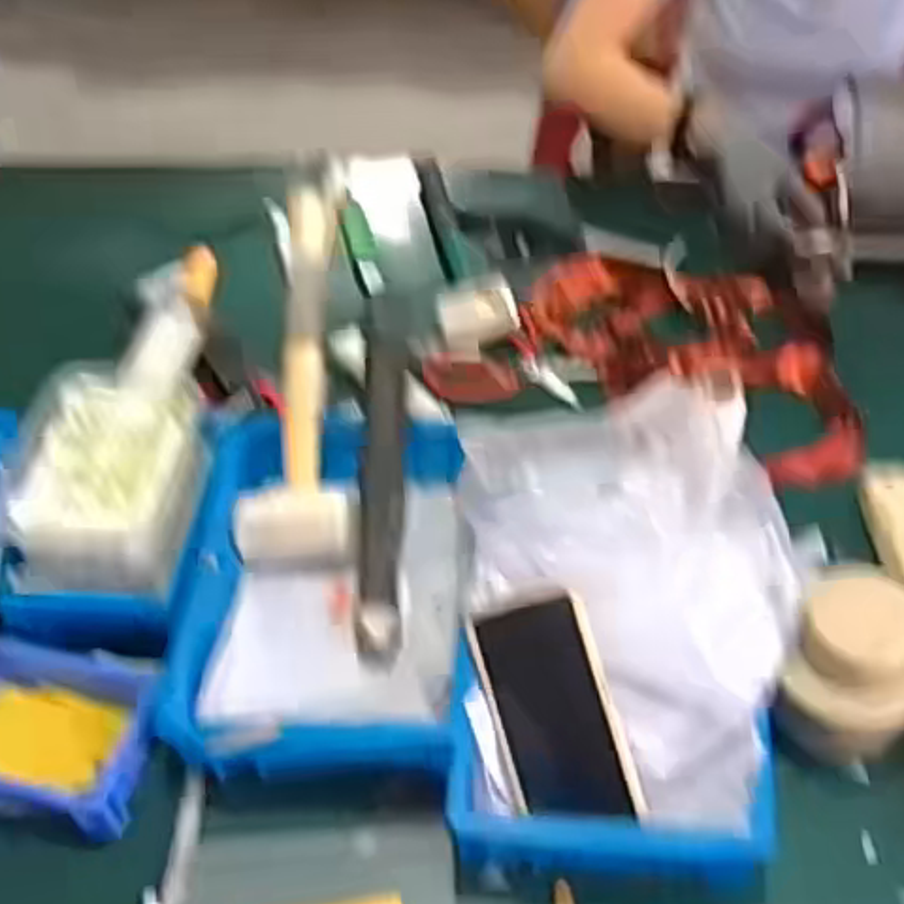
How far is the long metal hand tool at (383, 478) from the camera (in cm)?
84.7
